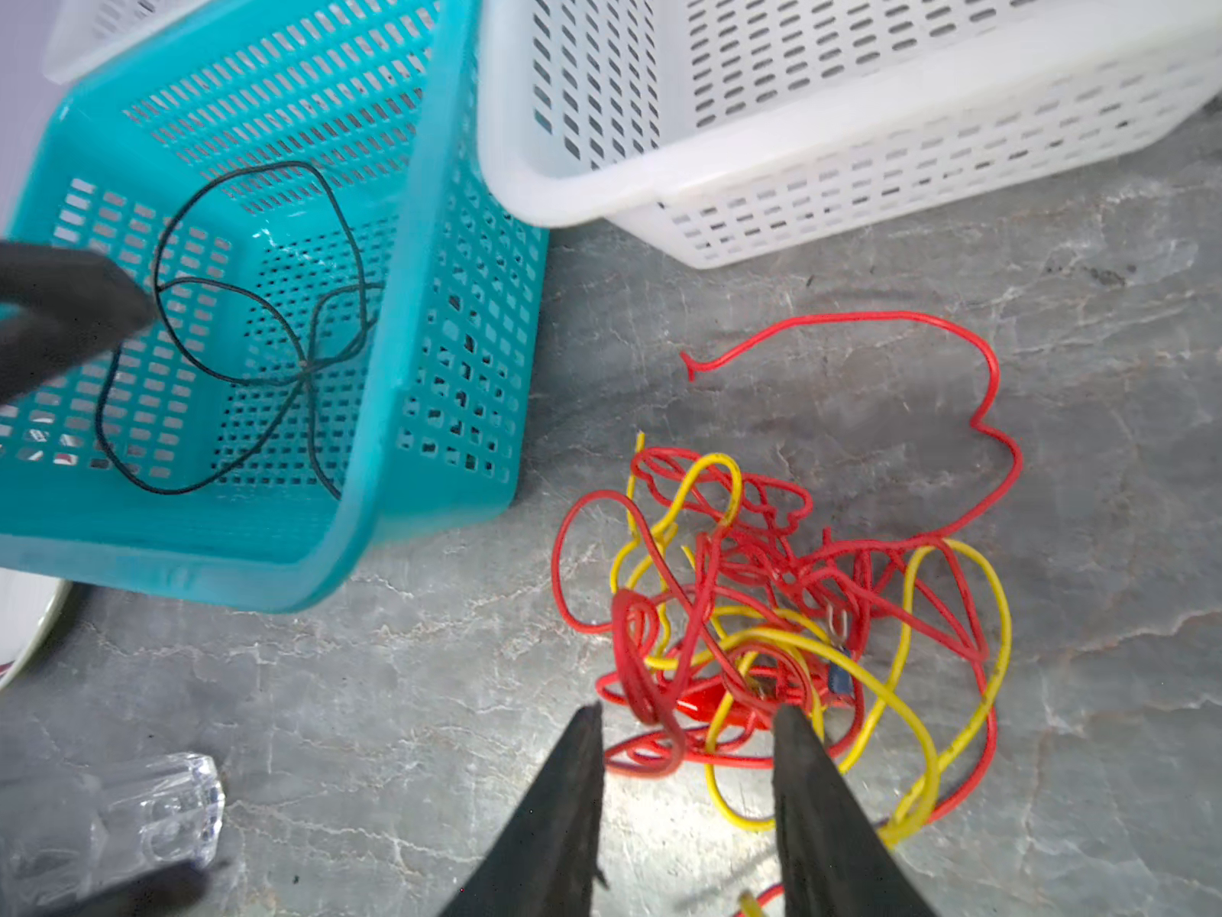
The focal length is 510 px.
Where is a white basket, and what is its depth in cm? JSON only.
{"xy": [747, 128], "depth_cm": 13.2}
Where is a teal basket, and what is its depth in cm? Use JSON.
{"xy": [334, 84], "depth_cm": 27.7}
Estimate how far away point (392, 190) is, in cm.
33.5
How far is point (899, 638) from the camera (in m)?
0.188
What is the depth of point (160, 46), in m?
0.274
